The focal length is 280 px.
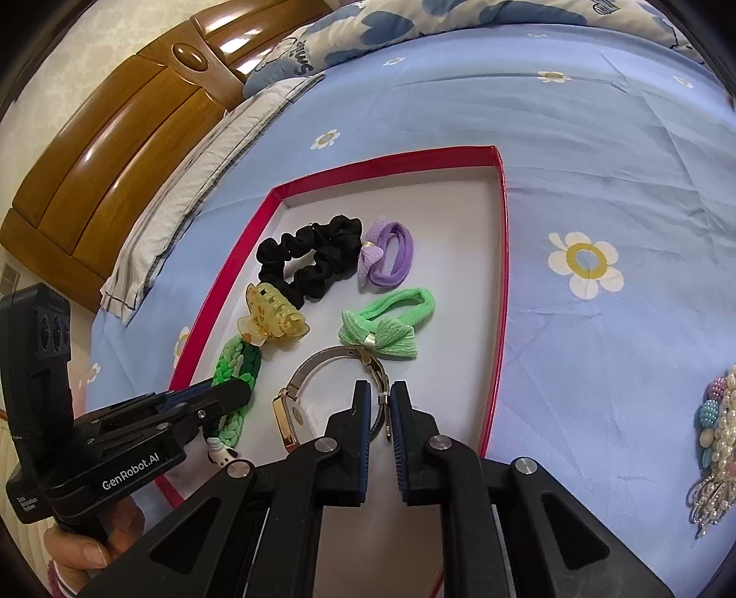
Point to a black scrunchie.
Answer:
(313,257)

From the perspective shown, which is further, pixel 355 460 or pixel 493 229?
pixel 493 229

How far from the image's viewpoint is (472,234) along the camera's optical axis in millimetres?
160

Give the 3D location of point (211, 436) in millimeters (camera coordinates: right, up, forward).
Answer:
(-102, -76, 145)

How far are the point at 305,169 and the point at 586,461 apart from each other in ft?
1.20

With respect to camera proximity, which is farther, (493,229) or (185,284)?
(185,284)

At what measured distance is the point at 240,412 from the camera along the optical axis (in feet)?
0.54

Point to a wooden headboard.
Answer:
[115,137]

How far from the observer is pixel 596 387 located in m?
0.10

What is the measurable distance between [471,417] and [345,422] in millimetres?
58

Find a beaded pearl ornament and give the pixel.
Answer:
(715, 441)

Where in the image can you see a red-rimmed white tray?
[498,257]

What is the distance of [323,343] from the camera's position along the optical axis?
0.17 metres

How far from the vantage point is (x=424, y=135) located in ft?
0.77

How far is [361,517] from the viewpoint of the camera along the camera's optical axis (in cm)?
11.0

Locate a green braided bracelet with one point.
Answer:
(234, 373)

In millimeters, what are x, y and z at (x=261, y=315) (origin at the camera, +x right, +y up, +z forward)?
(-68, 0, 162)

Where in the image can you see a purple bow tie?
[386,253]

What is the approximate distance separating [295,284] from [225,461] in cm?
12.5

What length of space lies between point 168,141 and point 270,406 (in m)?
0.95

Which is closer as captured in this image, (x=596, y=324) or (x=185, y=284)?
(x=596, y=324)

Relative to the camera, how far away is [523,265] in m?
0.14

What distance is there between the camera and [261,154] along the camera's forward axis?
41.1cm
